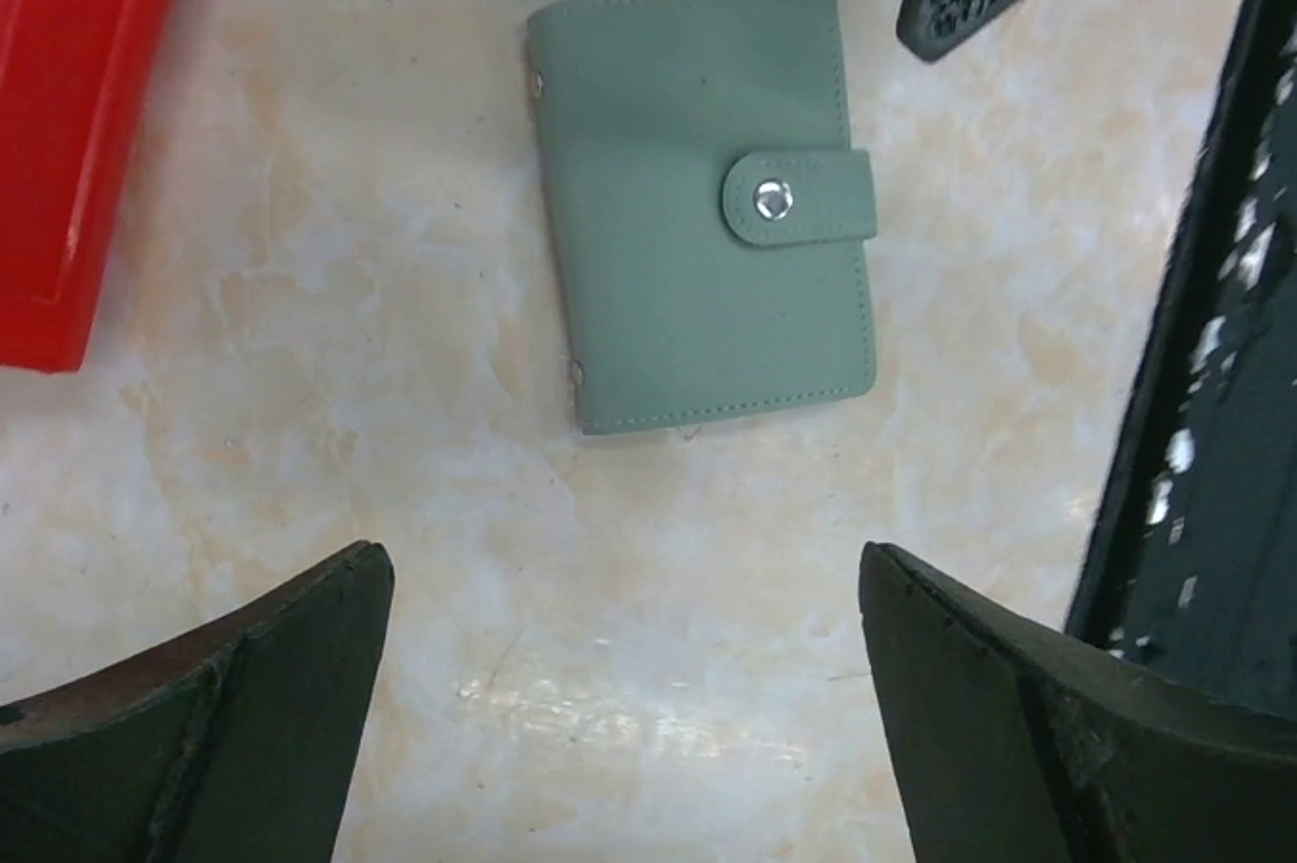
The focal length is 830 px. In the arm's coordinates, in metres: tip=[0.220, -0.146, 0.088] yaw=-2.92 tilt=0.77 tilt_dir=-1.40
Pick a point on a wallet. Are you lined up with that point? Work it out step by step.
Wallet: at (708, 190)
Where the gripper would land if lowered straight down: (607, 503)
Offset right in the picture ≈ 0.023 m
Offset up in the picture ≈ 0.079 m
Picture right, in the arm's axes = (cos(yaw), sin(yaw)) = (cos(-2.92), sin(-2.92)) = (-0.976, -0.220)
Picture up, in the arm's axes = (-sin(yaw), cos(yaw)) = (0.220, -0.976)
Move = offset right × picture right + offset up × picture up = 0.023 × (-0.976, -0.220) + 0.079 × (0.220, -0.976) = (-0.005, -0.082) m
New position = tip + move = (0.220, -0.146) + (-0.005, -0.082) = (0.215, -0.228) m
Distance to move = √((-0.005)² + (-0.082)²) = 0.082 m
Lined up (within 0.02 m)? 0.082 ≥ 0.02, so no
